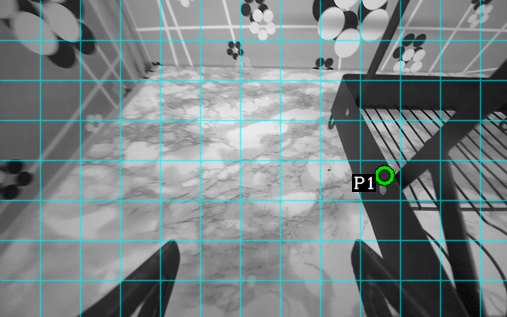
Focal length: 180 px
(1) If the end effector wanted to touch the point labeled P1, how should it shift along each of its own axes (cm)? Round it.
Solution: 10 centimeters right, 0 centimeters up, 6 centimeters forward
